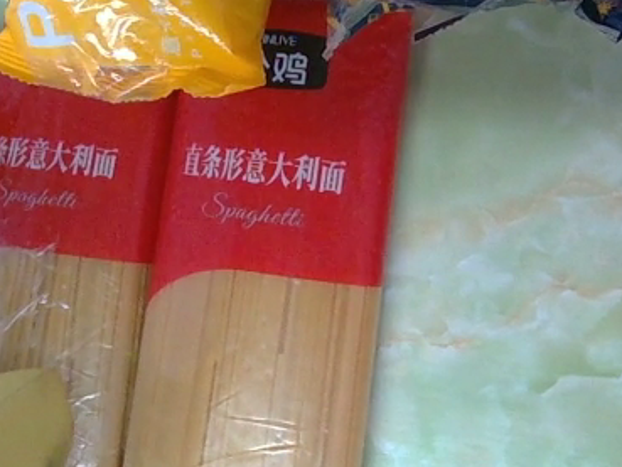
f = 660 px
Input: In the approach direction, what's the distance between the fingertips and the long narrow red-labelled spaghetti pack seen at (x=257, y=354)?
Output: Roughly 101 mm ahead of the tips.
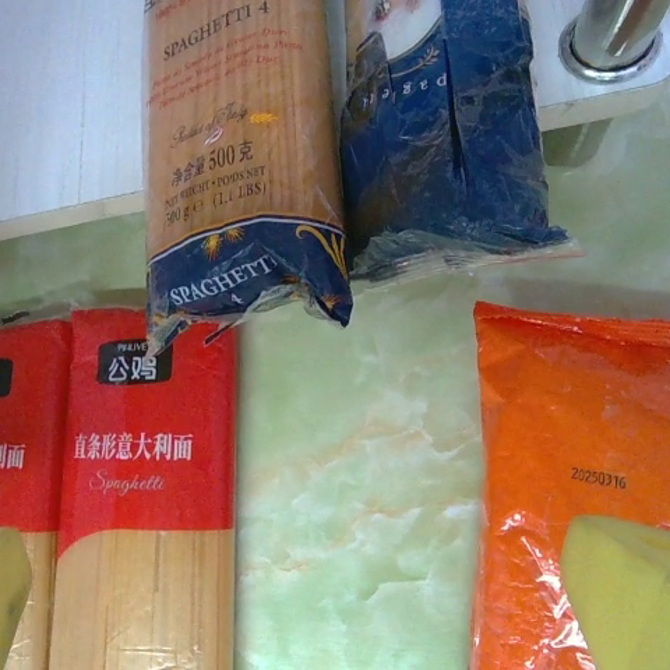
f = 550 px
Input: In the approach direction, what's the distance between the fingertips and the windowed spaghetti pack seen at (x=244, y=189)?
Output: Roughly 110 mm ahead of the tips.
